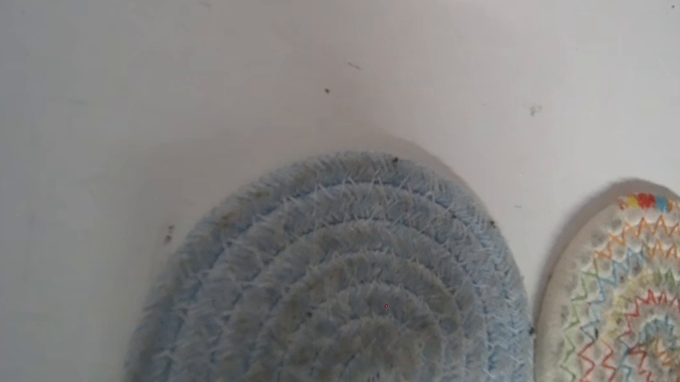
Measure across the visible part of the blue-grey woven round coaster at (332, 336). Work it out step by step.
Physical span ≈ 10.9 cm
Edge pixels: (125, 374), (529, 374)
Span in pixels = 529 − 125 = 404 px
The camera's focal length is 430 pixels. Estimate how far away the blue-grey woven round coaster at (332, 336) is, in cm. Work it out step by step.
Distance from the camera = focal length × physical span / span in pixels = 430 × 10.9 / 404 = 11.6 cm
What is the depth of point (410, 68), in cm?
12.6
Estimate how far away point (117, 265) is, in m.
0.094
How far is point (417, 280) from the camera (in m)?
0.119
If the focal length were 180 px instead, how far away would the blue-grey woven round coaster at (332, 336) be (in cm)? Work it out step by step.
Distance from the camera = focal length × physical span / span in pixels = 180 × 10.9 / 404 = 4.9 cm
